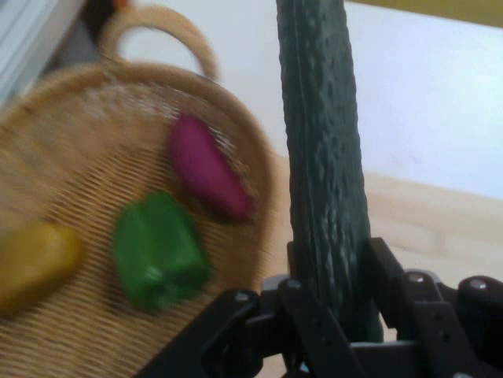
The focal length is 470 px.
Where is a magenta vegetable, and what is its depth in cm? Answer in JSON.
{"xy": [208, 168], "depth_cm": 41.5}
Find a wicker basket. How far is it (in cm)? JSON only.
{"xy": [64, 157], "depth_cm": 45.1}
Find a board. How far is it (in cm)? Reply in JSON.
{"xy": [440, 221], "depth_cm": 43.7}
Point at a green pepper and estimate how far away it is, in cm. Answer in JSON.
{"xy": [158, 248], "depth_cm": 36.3}
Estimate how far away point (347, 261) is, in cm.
16.3
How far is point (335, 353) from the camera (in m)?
0.101
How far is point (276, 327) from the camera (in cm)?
13.5
